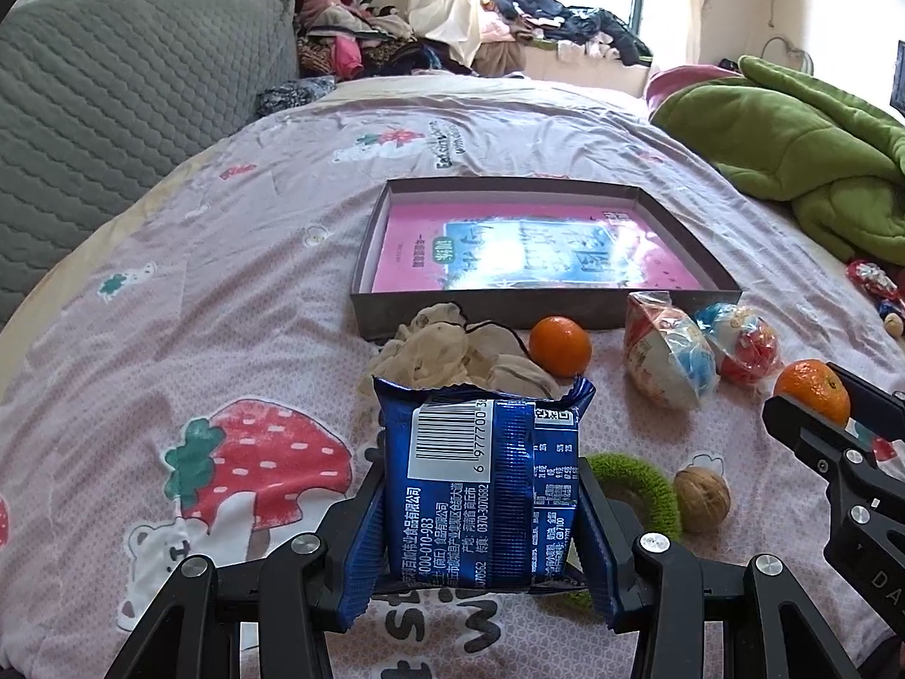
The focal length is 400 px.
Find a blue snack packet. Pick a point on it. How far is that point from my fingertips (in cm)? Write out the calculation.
Where the fingertips would meet: at (483, 467), depth ~ 13.1 cm
Blue snack packet: at (482, 484), depth ~ 9.7 cm
Forward = object depth - fingertip depth = 9.7 - 13.1 = -3.4 cm
Right of the fingertips ~ 0.0 cm
Down from the fingertips ~ -0.4 cm
Total distance = sqrt(forward**2 + right**2 + down**2) = sqrt((-3.4)**2 + 0.0**2 + (-0.4)**2) = 3.4 cm
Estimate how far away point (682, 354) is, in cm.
19.1
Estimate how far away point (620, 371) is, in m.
0.237
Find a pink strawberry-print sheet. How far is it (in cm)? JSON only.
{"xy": [239, 308], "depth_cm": 27.1}
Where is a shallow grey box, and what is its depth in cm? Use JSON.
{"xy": [595, 308], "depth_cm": 26.2}
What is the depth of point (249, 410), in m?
0.203
